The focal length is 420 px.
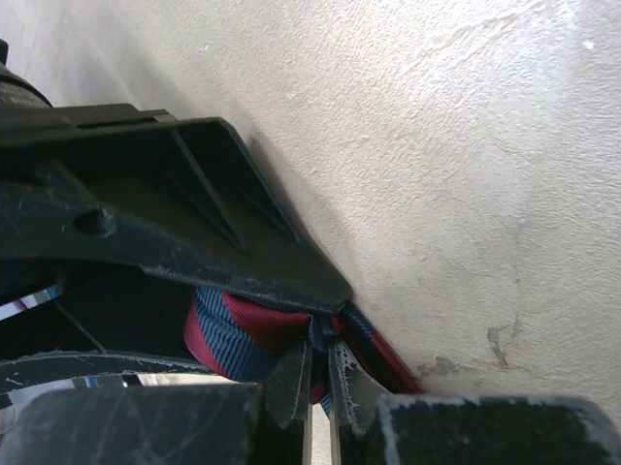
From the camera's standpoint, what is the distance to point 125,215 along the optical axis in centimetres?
11.0

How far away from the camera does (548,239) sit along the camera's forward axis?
0.324ft

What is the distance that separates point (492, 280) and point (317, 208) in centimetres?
6.4

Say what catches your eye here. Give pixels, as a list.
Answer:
- roll [320,374]

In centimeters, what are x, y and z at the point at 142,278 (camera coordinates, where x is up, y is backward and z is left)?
(-1.8, -17.1, 6.7)

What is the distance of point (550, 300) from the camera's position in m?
0.101

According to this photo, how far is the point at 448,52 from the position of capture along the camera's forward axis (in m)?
0.106

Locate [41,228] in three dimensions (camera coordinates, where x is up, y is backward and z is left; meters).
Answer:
(0.001, -0.102, 0.064)

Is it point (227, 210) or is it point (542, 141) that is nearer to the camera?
point (542, 141)

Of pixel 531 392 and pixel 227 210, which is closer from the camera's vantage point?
pixel 531 392

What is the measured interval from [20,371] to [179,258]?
0.231ft

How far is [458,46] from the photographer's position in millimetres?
104

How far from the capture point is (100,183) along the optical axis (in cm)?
12.4

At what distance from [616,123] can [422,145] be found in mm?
46

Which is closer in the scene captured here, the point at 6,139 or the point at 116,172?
the point at 6,139

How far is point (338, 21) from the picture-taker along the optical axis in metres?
0.127

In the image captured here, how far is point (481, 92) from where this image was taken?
0.336 feet
